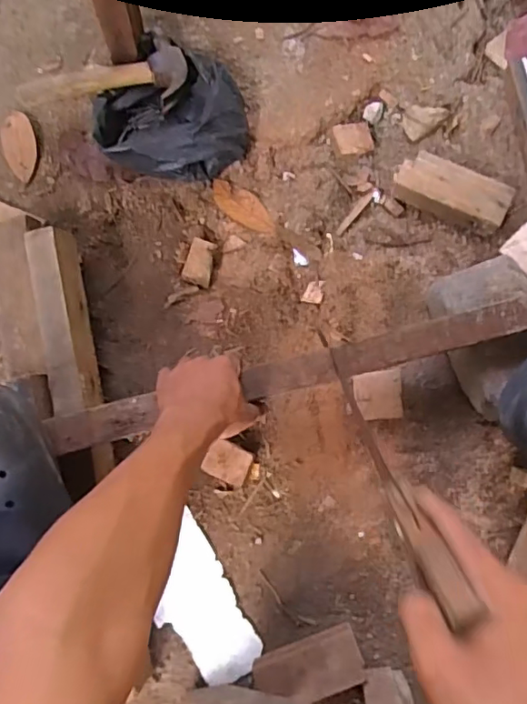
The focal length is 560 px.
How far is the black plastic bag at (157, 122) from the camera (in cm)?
72.9
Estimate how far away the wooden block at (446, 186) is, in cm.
72.6
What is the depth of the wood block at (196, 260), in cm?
73.1
